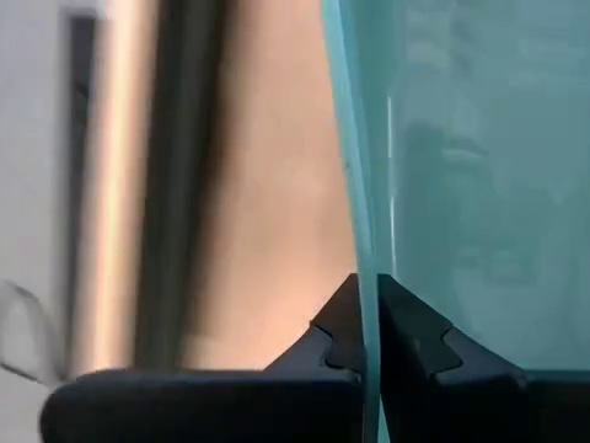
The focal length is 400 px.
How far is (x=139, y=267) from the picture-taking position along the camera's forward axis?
0.481 feet

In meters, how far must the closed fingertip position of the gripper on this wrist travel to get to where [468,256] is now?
0.04

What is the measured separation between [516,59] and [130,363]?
0.552 ft

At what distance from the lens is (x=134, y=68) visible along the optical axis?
133 millimetres

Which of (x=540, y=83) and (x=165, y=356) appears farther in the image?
(x=165, y=356)

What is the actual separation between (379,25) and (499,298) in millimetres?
98

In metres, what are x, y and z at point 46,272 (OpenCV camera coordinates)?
(-0.089, 0.018, 0.152)

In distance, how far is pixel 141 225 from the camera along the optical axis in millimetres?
144

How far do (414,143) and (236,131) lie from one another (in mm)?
58

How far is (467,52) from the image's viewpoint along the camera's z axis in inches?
4.66

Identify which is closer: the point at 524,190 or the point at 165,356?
the point at 524,190

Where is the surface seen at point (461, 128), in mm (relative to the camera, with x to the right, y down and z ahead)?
(53, -30, 123)

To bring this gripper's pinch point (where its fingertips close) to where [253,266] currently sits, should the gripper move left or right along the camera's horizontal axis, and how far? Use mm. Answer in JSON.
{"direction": "left", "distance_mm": 35}

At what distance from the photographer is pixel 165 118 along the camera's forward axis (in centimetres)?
13.5

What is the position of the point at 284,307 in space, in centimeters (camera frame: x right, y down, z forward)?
(-0.3, 3.0, 14.1)

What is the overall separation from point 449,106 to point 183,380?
116mm

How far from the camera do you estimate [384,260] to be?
134 mm

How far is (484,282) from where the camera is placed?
13.0 cm

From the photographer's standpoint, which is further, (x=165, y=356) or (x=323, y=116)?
(x=165, y=356)

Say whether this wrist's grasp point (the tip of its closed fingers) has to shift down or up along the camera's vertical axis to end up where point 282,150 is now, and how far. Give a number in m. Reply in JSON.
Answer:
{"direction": "up", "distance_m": 0.043}

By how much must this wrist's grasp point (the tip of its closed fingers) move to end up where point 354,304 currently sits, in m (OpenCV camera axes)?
(-0.009, -0.003, -0.025)

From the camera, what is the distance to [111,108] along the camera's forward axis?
5.38 inches

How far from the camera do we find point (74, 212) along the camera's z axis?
146 mm

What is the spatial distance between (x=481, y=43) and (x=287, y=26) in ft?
0.20

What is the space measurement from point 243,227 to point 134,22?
0.238 feet
